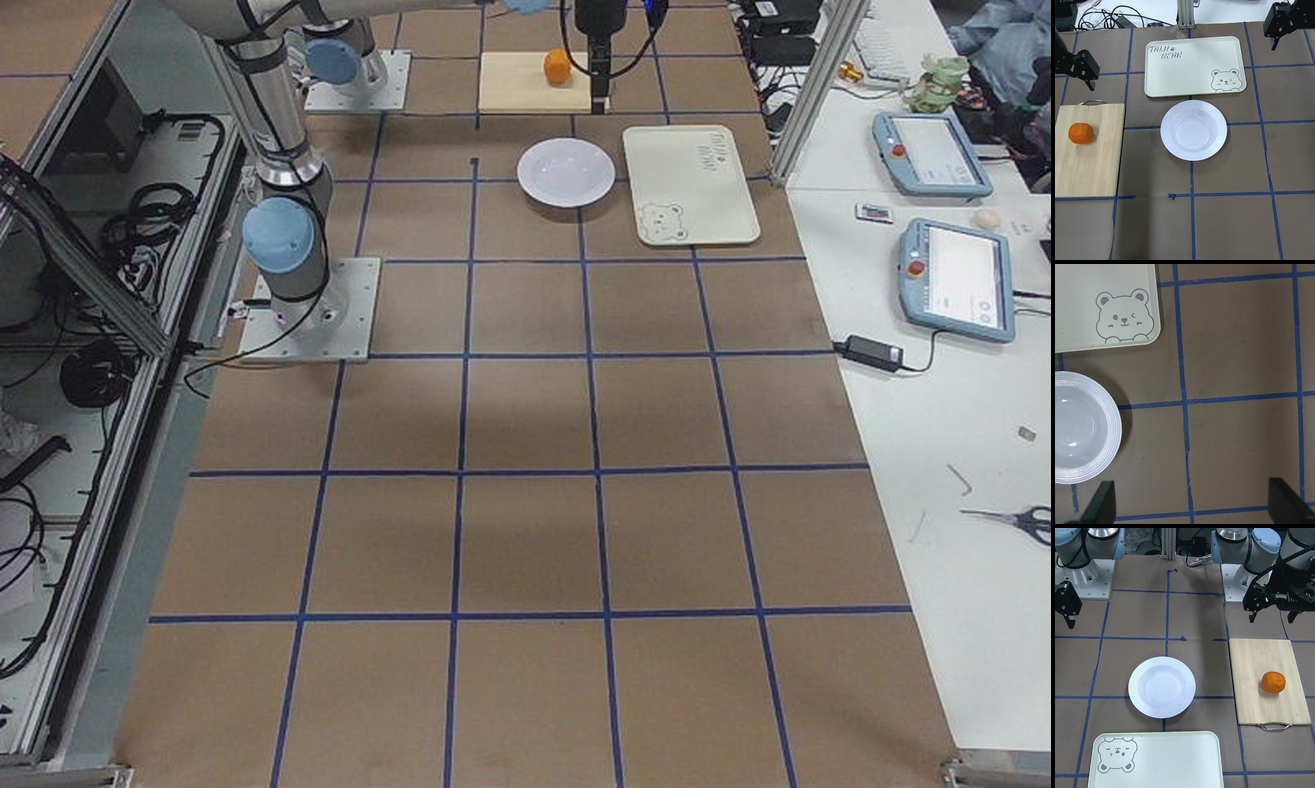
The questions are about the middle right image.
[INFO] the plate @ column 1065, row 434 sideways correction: Left: 23 cm
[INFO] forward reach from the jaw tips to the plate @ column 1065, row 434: 35 cm
